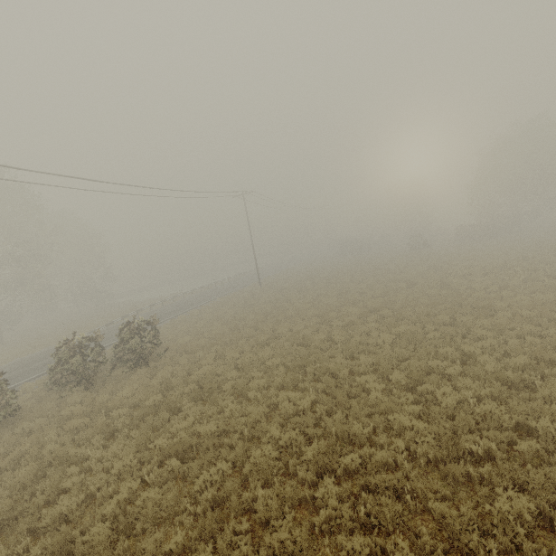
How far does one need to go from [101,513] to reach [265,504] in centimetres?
389

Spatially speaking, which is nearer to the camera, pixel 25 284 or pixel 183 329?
pixel 183 329

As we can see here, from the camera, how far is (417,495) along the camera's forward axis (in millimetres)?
5832

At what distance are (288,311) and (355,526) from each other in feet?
51.5

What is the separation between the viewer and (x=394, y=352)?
38.7 ft

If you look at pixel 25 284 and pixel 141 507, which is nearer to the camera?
pixel 141 507

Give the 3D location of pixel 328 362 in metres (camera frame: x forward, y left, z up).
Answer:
(12.08, -2.14, -3.60)

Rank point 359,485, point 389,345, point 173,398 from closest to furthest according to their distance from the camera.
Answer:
point 359,485 < point 173,398 < point 389,345

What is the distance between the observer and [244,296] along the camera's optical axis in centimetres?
3211

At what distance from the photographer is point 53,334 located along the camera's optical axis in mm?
31458

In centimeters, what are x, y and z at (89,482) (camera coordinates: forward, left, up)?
(765, 499, -544)

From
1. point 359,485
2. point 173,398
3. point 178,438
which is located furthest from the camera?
point 173,398

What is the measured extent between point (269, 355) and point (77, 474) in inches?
340

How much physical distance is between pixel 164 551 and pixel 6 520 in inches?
196

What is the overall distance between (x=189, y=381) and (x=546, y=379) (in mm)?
12399

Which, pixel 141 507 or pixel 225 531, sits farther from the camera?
pixel 141 507

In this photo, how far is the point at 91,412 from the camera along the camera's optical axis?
464 inches

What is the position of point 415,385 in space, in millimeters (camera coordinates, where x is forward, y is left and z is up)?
(9383, -4516, -3550)

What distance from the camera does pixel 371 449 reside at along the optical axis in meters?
7.29
